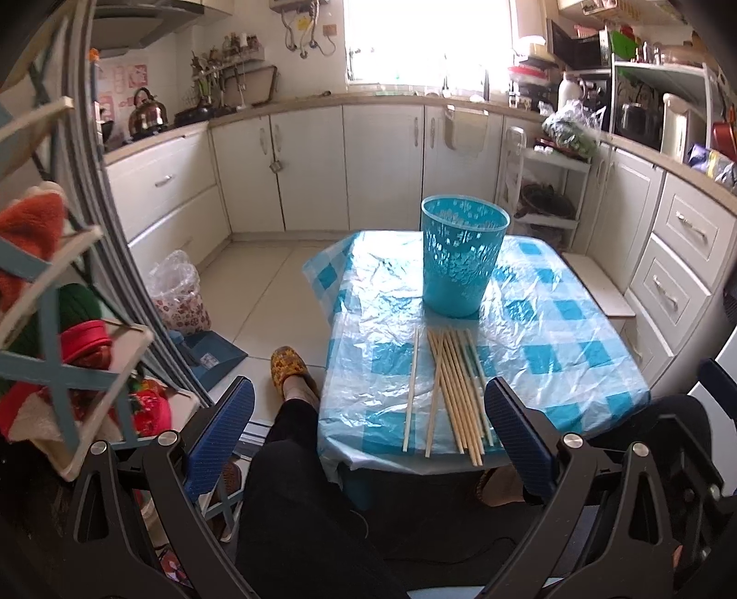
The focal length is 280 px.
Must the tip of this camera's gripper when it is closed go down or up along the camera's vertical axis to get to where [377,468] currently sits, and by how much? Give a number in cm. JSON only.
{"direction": "down", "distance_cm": 13.6}

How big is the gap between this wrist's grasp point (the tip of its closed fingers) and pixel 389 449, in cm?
17.8

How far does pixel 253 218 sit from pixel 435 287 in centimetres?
137.1

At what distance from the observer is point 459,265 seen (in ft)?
1.193

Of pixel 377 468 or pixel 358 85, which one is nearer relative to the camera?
pixel 377 468

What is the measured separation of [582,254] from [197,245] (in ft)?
6.088

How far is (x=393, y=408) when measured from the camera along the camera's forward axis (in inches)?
11.85

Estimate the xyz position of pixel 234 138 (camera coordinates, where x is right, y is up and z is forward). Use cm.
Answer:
(-68.0, 83.0, 117.8)

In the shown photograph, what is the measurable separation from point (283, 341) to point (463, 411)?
2.588 ft

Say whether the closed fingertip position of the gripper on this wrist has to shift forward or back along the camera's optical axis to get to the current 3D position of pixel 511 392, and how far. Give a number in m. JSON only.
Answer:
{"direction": "back", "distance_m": 0.039}

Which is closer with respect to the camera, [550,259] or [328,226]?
[550,259]

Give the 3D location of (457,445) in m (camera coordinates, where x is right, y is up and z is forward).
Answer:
(0.095, -0.153, 0.259)

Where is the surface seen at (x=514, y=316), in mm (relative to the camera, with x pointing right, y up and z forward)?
(243, -27, 421)

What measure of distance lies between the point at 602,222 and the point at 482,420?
1074 mm

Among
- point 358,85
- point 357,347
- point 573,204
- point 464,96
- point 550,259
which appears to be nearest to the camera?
point 357,347

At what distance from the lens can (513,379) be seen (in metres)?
0.323

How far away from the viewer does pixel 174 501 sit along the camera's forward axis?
41 millimetres

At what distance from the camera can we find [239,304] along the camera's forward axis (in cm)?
113.7

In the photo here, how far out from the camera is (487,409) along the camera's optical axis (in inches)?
4.09

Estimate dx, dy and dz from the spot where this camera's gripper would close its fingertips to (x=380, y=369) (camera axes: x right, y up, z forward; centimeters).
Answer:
(1.8, -5.3, 21.9)

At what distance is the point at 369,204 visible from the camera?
136.1 centimetres

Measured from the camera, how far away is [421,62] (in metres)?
1.271

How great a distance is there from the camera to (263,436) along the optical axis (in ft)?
2.233

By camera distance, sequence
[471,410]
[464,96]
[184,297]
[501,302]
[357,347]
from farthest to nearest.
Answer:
[464,96] → [184,297] → [501,302] → [357,347] → [471,410]

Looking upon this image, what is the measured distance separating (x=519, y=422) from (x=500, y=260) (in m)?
0.550

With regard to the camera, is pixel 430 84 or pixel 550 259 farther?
pixel 430 84

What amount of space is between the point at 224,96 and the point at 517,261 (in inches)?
76.34
